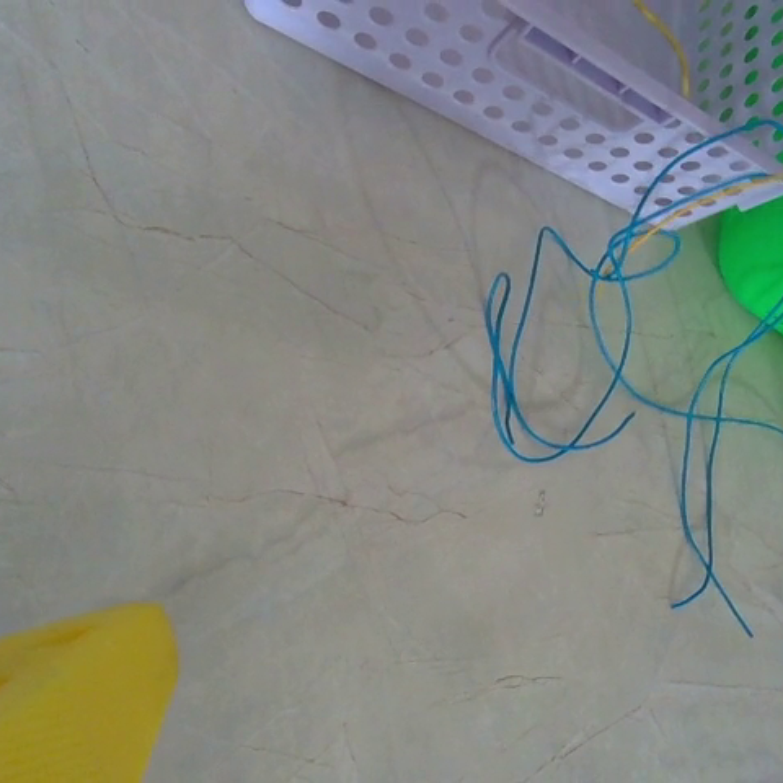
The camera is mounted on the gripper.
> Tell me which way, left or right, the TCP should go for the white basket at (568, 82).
Easy: right.
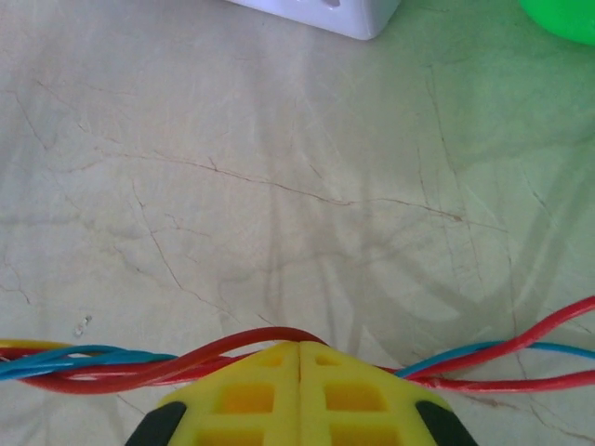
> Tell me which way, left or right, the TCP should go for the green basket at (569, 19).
Easy: right.
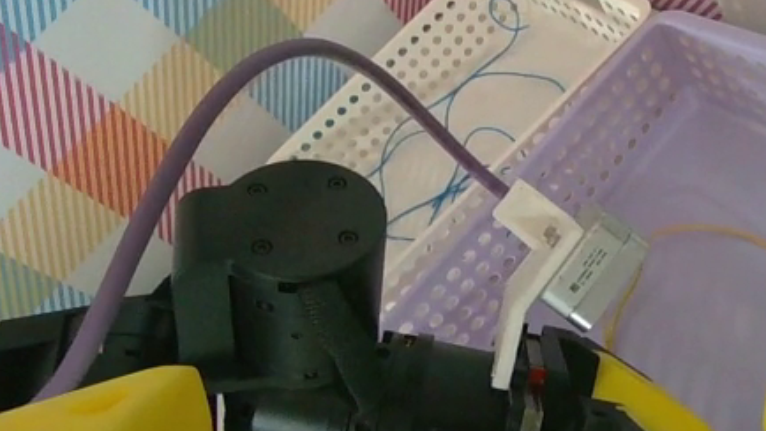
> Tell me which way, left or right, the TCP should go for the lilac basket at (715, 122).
Easy: right.
